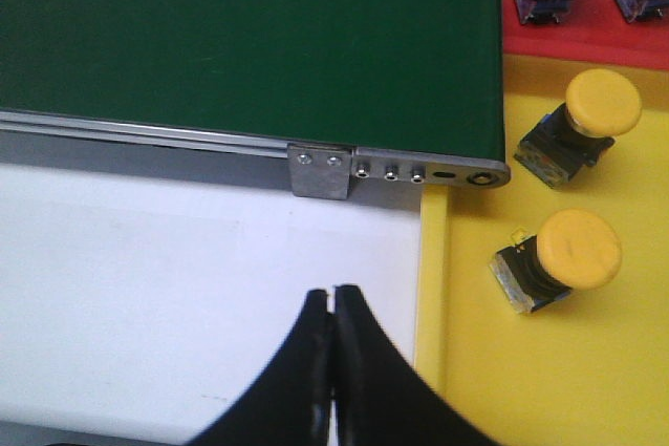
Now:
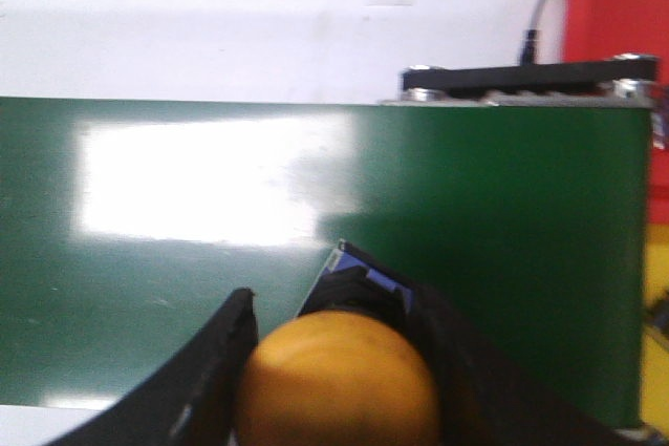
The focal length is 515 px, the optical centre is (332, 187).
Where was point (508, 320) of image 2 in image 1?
[381, 66]
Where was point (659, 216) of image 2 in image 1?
[518, 47]
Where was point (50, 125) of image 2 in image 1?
out of view
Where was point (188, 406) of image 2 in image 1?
on the gripper
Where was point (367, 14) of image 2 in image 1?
out of view
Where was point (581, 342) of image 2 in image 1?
[441, 85]
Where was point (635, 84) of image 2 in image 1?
out of view
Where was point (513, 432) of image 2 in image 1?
on the gripper
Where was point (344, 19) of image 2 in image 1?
out of view
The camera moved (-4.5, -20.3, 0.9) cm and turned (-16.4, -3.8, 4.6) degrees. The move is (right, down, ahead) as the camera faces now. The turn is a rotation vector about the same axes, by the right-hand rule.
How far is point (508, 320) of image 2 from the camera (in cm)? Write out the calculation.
Match in image 1: (381, 66)
Lens distortion: small
With the camera's turn undone = (381, 66) rotated by (16.4, 3.8, -4.6) degrees = (406, -113)
Parallax in y = -113 - 320 = -433 px
Pixels from centre = -113 - 187 = -300 px
Depth = (focal length * move down - pixels from centre * move ahead) / parallax = (515 * (-20.3) - (-300) * 0.9) / (-433) = (-10454.5 - (-270)) / (-433) = -10184.5 / (-433) = 23.5 cm
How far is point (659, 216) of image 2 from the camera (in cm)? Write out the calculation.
Match in image 1: (518, 47)
Lens distortion: small
With the camera's turn undone = (518, 47) rotated by (16.4, 3.8, -4.6) degrees = (567, -157)
Parallax in y = -157 - 216 = -373 px
Pixels from centre = -157 - 187 = -344 px
Depth = (focal length * move down - pixels from centre * move ahead) / parallax = (515 * (-20.3) - (-344) * 0.9) / (-373) = (-10454.5 - (-309.6)) / (-373) = -10144.9 / (-373) = 27.2 cm
